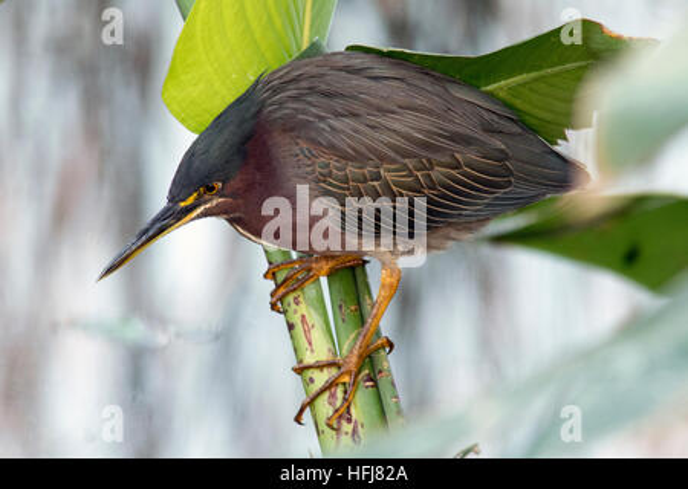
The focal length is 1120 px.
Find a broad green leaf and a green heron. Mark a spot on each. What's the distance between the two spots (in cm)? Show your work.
Broad green leaf: pixel (531, 72), depth ~ 61.2 cm
Green heron: pixel (363, 162), depth ~ 62.7 cm
Offset across the image ~ 10.3 cm
Depth offset = 62.7 - 61.2 = 1.5 cm
Distance = sqrt(offset across the image**2 + depth offset**2) = sqrt(10.3**2 + 1.5**2) = 10.4 cm
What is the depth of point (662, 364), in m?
0.32
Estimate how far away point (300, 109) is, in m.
0.63
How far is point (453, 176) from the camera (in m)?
0.64
